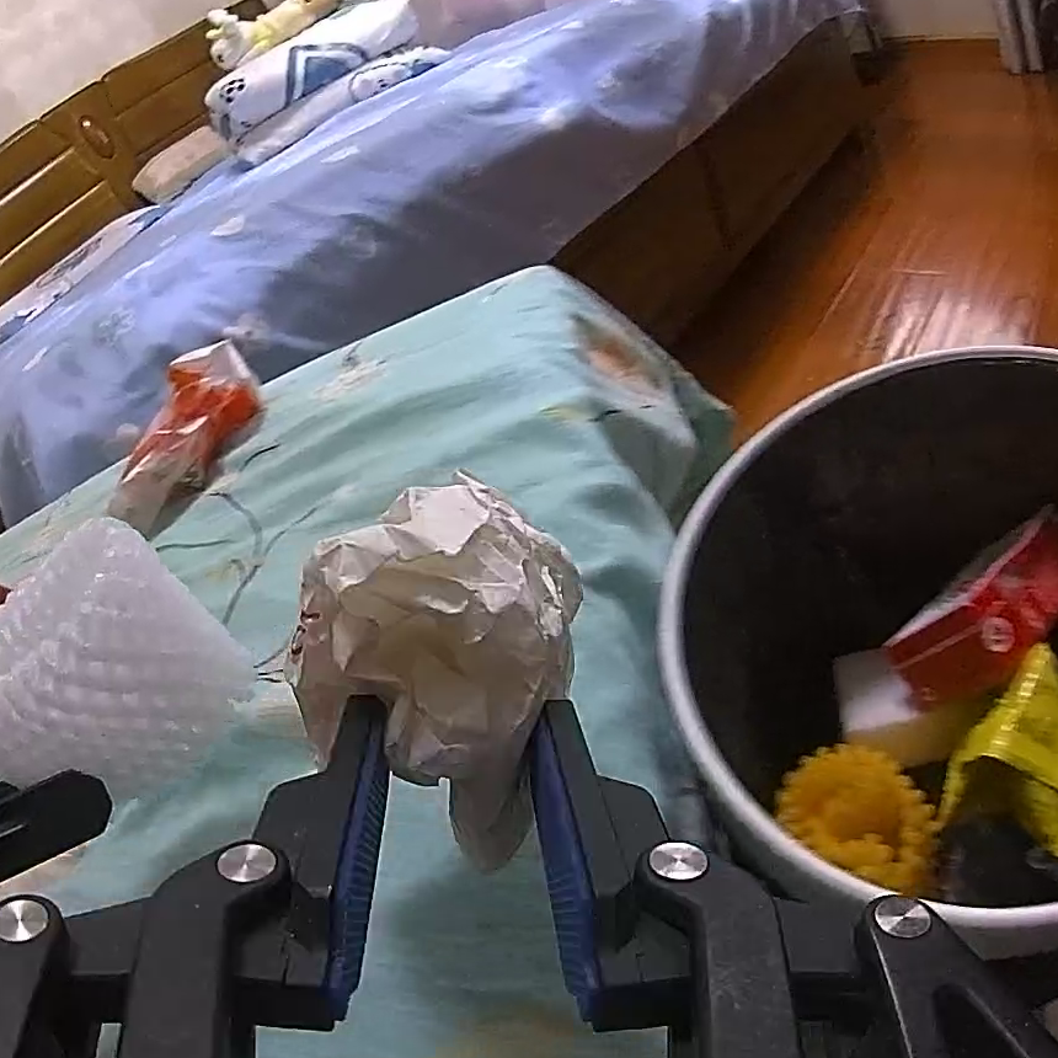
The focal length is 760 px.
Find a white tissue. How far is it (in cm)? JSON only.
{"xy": [445, 609], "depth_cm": 11.0}
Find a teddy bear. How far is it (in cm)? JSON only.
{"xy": [234, 37], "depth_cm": 157.8}
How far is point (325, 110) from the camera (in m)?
1.601
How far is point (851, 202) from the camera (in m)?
1.245
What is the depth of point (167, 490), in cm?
39.2
